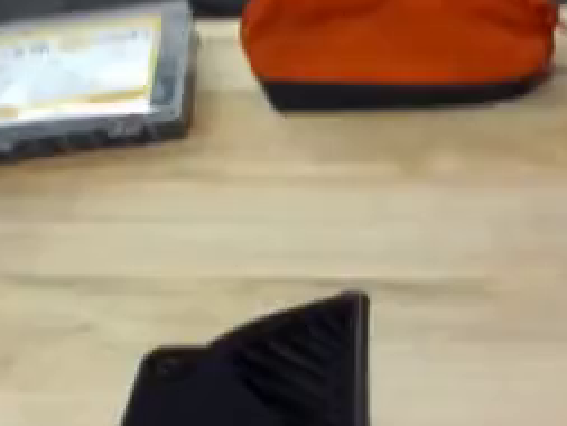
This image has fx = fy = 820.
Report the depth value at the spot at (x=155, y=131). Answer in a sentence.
The distance between the lens and the spot at (x=155, y=131) is 65.7 cm.

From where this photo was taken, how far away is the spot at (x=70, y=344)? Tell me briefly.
The depth of the spot at (x=70, y=344) is 57.3 cm.

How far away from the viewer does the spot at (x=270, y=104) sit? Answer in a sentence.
Seen from the camera, the spot at (x=270, y=104) lies at a depth of 67.0 cm.

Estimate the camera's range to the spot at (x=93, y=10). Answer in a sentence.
From the viewpoint of this photo, the spot at (x=93, y=10) is 224.5 cm away.

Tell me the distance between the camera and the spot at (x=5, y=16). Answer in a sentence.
Measured from the camera, the spot at (x=5, y=16) is 230.9 cm away.

